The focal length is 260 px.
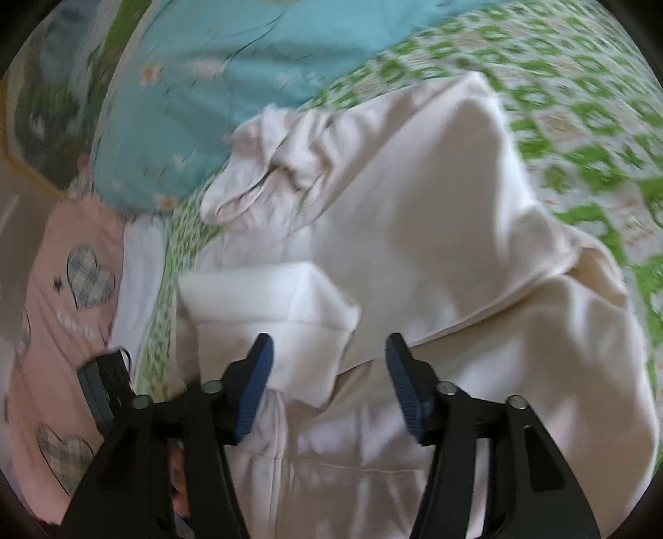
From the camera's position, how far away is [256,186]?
333mm

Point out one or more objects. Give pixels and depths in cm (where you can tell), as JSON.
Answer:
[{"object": "turquoise floral quilt", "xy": [231, 71], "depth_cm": 30.8}, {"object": "green-checked sheet", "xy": [580, 124]}, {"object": "cream hooded sweatshirt", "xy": [434, 232], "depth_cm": 14.3}]

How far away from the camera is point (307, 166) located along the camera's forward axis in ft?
0.93

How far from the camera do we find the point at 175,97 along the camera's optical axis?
333mm

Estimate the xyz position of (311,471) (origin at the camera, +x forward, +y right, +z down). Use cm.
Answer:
(13.9, -1.3, 13.8)

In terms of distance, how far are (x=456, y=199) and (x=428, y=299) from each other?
66 mm

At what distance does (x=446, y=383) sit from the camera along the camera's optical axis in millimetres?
75

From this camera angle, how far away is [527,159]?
4.93 inches

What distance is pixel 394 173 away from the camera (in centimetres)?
21.0

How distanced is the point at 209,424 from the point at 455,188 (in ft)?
0.58

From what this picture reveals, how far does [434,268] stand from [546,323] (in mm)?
70

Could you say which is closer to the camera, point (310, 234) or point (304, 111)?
point (310, 234)

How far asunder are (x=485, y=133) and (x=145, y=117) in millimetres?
598

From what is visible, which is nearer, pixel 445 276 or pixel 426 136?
pixel 445 276

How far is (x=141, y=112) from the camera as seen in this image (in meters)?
0.35

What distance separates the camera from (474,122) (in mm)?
146

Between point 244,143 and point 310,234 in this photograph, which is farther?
point 244,143

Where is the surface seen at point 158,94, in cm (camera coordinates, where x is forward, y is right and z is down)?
(31.9, -33.5, -35.0)
